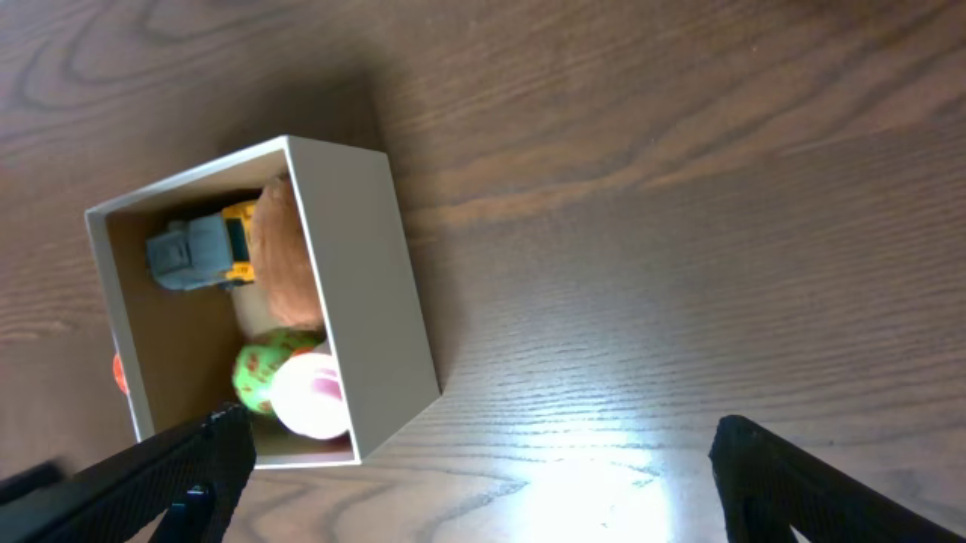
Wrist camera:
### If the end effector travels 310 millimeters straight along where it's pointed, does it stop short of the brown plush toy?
no

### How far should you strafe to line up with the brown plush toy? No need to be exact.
left 121 millimeters

